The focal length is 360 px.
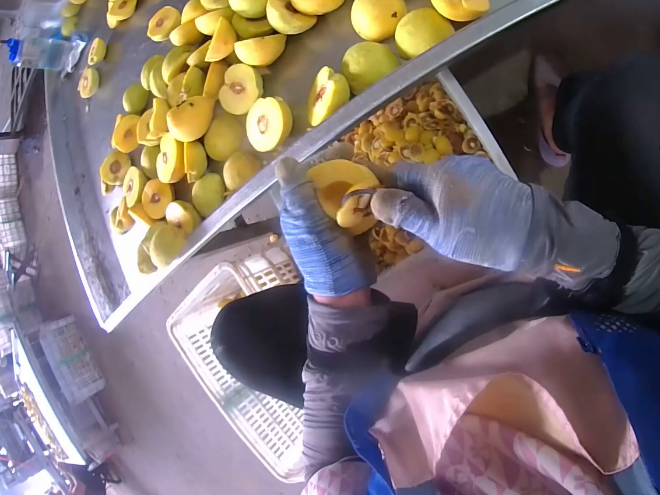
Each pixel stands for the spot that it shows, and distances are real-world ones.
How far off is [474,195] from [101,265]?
85.0cm

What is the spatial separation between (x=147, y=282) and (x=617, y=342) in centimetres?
64.3

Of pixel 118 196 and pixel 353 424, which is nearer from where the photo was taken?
pixel 353 424

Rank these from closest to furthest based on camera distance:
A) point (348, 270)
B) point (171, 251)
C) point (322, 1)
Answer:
point (348, 270) < point (322, 1) < point (171, 251)

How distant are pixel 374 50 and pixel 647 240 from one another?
32.7 cm

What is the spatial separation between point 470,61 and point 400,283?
491 millimetres

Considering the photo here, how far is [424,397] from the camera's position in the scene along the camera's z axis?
22.8cm

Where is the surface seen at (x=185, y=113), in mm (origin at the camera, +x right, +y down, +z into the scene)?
(-201, -176, 433)

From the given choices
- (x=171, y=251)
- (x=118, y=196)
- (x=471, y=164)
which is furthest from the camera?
(x=118, y=196)

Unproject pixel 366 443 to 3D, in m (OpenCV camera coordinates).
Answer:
(0.022, 0.150, 0.243)

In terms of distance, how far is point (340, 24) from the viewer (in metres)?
0.401

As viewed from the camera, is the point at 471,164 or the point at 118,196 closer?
the point at 471,164

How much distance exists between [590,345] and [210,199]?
1.565 ft

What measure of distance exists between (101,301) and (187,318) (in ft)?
0.812

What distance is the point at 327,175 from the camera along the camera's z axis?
0.946 feet

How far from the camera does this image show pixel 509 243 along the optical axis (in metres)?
0.232

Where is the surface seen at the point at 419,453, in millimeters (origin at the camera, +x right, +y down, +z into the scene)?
(56, 143, 211)

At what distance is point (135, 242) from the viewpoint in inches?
24.22

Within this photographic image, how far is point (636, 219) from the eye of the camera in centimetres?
21.5

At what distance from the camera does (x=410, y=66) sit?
12.14 inches

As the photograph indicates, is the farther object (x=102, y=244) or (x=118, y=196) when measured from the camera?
(x=102, y=244)

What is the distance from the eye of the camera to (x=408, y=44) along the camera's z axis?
32.6 cm

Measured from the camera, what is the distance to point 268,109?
40.3cm
